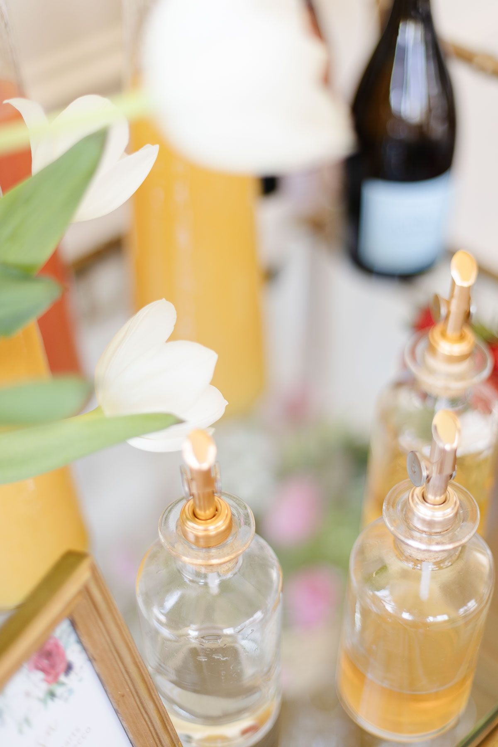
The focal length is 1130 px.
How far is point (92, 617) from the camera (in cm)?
55.5
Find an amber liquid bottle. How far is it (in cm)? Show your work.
Location: (417, 601)
Edges: (395, 737), (446, 410)
Apparent size = sqrt((446 - 395)^2 + (737 - 410)^2) = 331 px
Actual size ≈ 16.6 cm
Depth = focal length * actual size / apparent size = 1130 * 16.6 / 331 = 56.7 cm
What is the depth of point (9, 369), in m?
0.595
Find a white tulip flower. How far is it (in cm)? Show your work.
Location: (112, 160)
Edges: (9, 98), (136, 190)
Apparent size = sqrt((136 - 9)^2 + (190 - 98)^2) = 157 px
Actual size ≈ 7.2 cm
Depth = focal length * actual size / apparent size = 1130 * 7.2 / 157 = 51.8 cm
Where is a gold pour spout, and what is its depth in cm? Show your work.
Location: (434, 477)
Edges: (427, 531), (445, 410)
Apparent size = sqrt((445 - 427)^2 + (531 - 410)^2) = 122 px
Actual size ≈ 5.6 cm
Depth = focal length * actual size / apparent size = 1130 * 5.6 / 122 = 51.9 cm
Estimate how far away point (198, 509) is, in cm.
52.0
